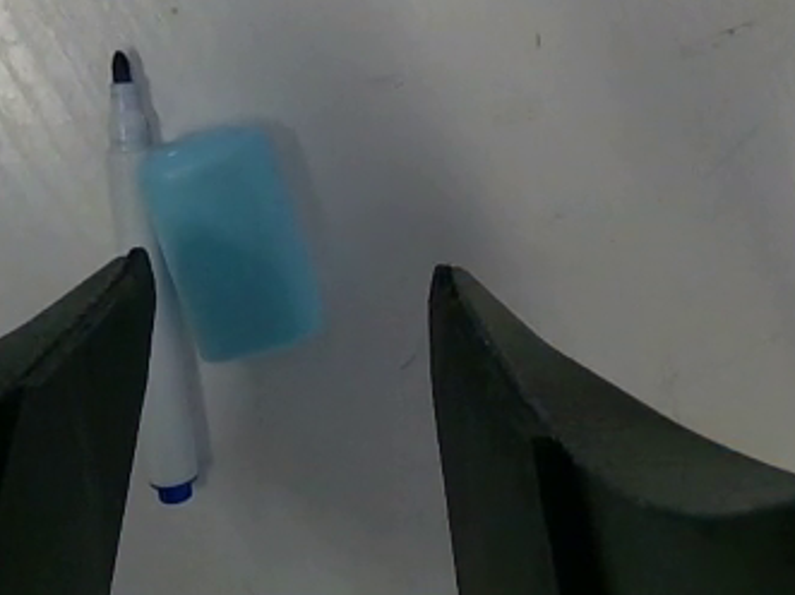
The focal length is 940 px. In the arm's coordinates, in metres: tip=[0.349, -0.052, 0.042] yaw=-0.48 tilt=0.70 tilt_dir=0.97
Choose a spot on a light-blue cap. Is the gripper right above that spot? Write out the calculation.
Light-blue cap: pixel (231, 238)
Going straight down, the gripper lands at: (284, 252)
Gap right in the picture ≈ -0.009 m
Gap up in the picture ≈ 0.003 m
Picture right, in the arm's axes = (cos(yaw), sin(yaw)) = (cos(-0.48), sin(-0.48)) = (0.887, -0.462)
Picture up, in the arm's axes = (-sin(yaw), cos(yaw)) = (0.462, 0.887)
Move = gap right × picture right + gap up × picture up = -0.009 × (0.887, -0.462) + 0.003 × (0.462, 0.887) = (-0.007, 0.007) m
New position = tip + move = (0.349, -0.052) + (-0.007, 0.007) = (0.342, -0.045) m
Distance to move = √((-0.007)² + 0.007²) = 0.010 m
Lined up (within 0.02 m)? 0.010 < 0.02, so yes
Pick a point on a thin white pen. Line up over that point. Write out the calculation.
Thin white pen: pixel (171, 411)
Going straight down, the gripper lands at: (284, 252)
Gap right in the picture ≈ -0.021 m
Gap up in the picture ≈ -0.037 m
Picture right, in the arm's axes = (cos(yaw), sin(yaw)) = (cos(-0.48), sin(-0.48)) = (0.887, -0.462)
Picture up, in the arm's axes = (-sin(yaw), cos(yaw)) = (0.462, 0.887)
Move = gap right × picture right + gap up × picture up = -0.021 × (0.887, -0.462) + (-0.037) × (0.462, 0.887) = (-0.036, -0.023) m
New position = tip + move = (0.349, -0.052) + (-0.036, -0.023) = (0.313, -0.075) m
Distance to move = √((-0.036)² + (-0.023)²) = 0.043 m
Lined up to begin with (within 0.02 m)? 0.043 ≥ 0.02, so no
